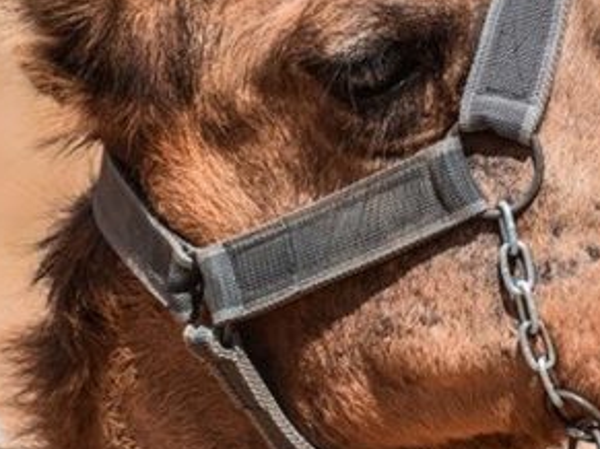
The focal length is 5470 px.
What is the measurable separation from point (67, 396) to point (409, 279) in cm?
68

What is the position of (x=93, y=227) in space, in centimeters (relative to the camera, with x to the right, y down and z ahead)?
(-27, 0, 708)

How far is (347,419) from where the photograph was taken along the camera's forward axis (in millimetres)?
6505

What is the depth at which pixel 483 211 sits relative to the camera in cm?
631

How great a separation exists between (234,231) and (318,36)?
0.31 metres

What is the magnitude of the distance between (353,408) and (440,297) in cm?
20

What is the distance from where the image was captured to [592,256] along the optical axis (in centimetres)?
619

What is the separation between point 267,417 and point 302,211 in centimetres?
25

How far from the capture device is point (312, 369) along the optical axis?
655 cm

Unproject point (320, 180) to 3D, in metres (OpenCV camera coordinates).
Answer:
(0.02, -0.05, 6.61)

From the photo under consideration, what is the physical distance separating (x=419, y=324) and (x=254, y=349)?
31 centimetres

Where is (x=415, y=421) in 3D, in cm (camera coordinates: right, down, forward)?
(14, 23, 645)

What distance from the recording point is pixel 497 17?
20.7ft

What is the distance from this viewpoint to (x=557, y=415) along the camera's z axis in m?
6.23

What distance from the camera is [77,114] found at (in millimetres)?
6900

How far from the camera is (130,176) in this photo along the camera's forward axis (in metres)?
6.86

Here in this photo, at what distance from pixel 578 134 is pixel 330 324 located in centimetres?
44

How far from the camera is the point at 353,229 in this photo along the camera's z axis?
21.2ft
